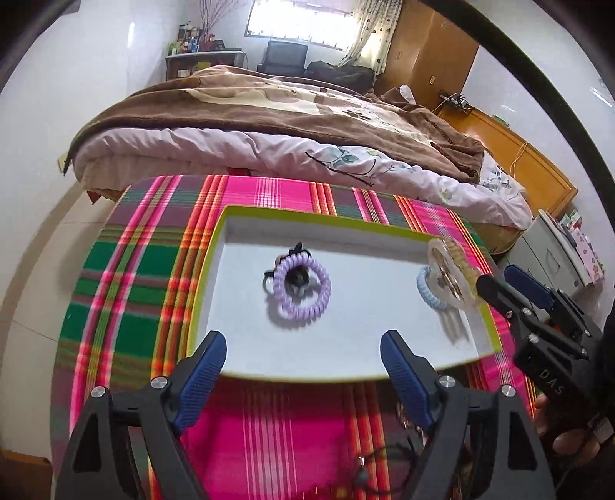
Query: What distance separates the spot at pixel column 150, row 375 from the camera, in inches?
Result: 5.2 inches
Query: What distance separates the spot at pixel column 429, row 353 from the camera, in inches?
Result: 7.5 inches
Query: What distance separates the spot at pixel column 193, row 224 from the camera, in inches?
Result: 9.1 inches
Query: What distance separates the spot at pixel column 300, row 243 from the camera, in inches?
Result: 8.0 inches
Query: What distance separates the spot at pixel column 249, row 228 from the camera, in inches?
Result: 8.9 inches
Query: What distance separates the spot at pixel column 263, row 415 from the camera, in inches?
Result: 5.4 inches
